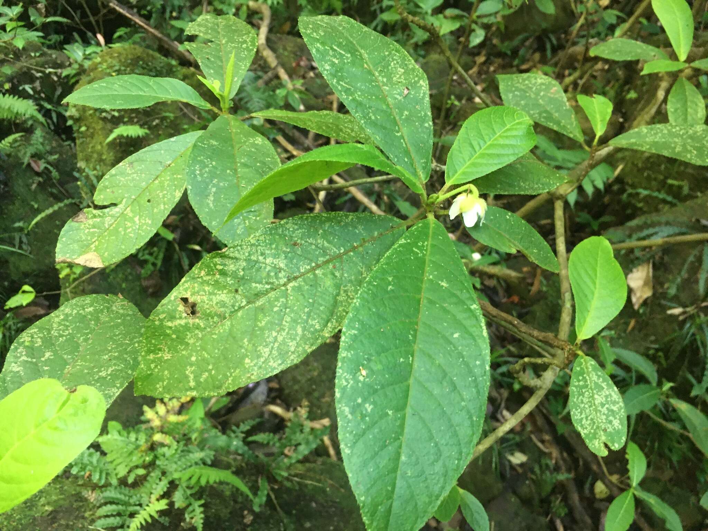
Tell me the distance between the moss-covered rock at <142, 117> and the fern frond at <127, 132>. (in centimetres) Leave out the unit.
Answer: 8.1
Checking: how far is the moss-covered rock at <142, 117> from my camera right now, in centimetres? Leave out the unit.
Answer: 98.3
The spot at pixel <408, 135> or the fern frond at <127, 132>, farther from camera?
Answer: fern frond at <127, 132>
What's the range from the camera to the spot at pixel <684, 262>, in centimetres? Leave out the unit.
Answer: 105.3
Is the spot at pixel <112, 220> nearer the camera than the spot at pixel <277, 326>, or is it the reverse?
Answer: spot at pixel <277, 326>
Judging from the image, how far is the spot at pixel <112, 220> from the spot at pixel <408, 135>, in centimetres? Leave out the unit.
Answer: 29.1
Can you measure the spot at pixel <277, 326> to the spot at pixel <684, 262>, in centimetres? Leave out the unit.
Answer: 103.9
